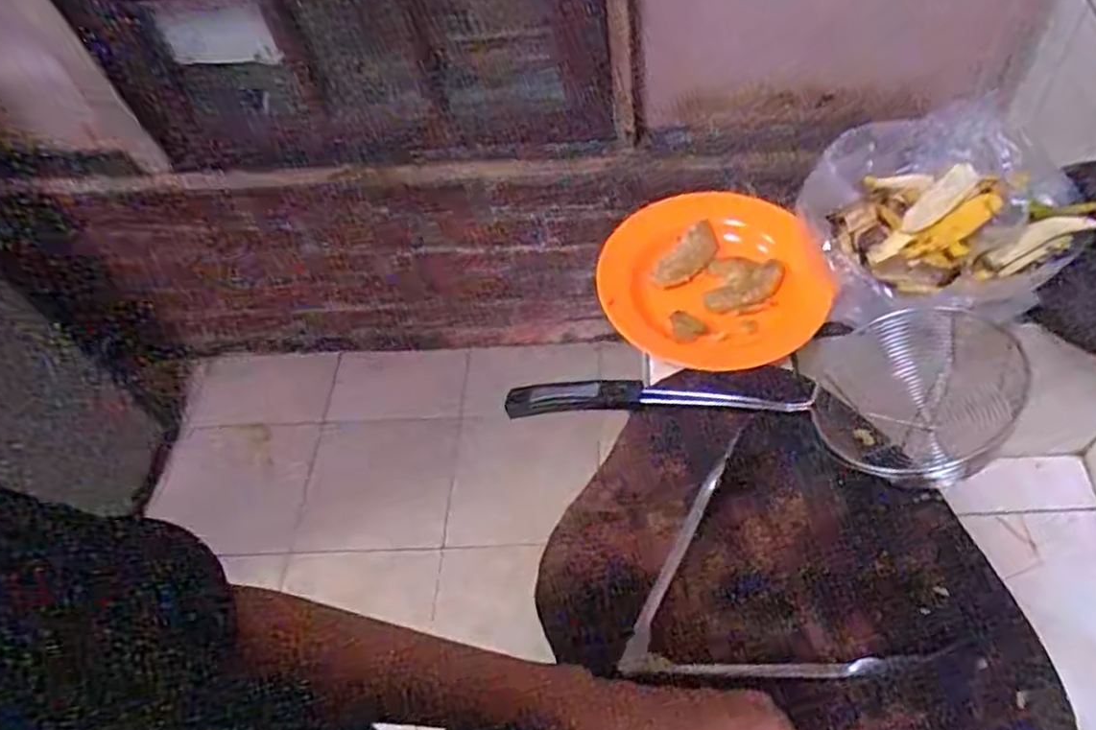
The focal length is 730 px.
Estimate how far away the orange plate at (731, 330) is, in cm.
67.5
